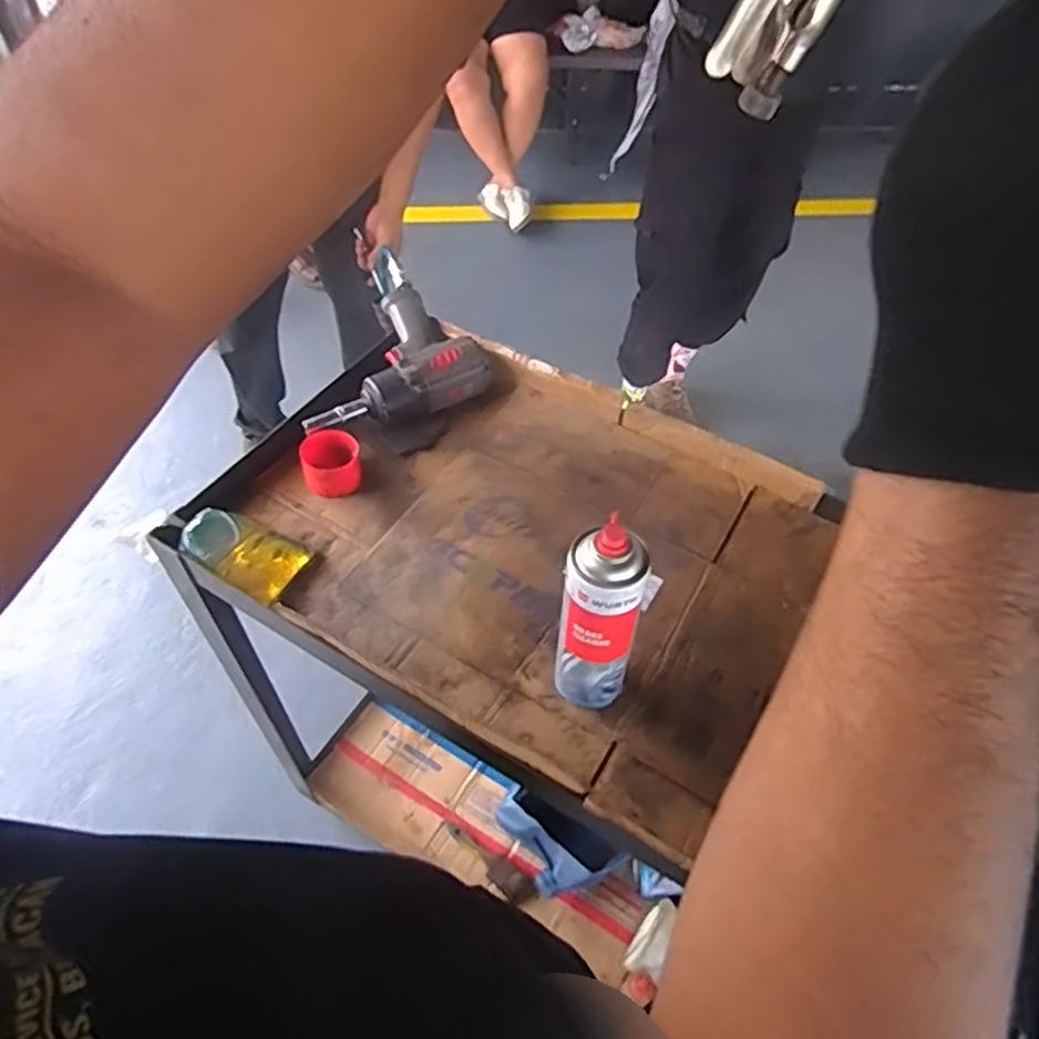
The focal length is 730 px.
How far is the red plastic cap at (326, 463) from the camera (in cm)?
87.8
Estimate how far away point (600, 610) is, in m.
0.604
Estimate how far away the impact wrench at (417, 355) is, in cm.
96.9
